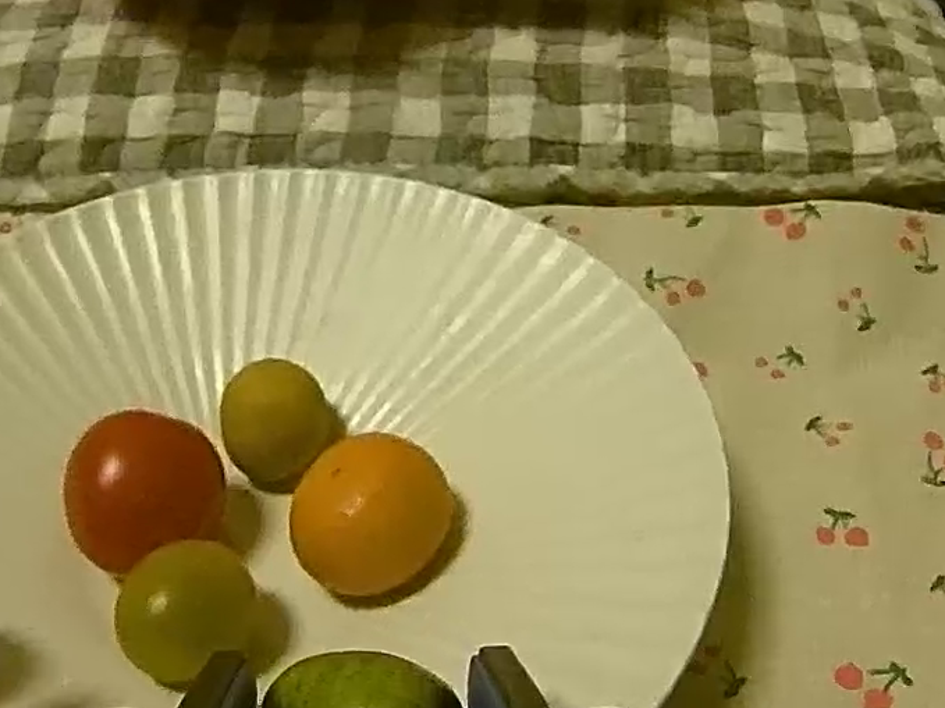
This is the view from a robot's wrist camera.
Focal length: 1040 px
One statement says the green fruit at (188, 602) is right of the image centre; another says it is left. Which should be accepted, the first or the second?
the second

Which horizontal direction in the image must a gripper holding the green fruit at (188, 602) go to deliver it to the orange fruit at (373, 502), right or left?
right

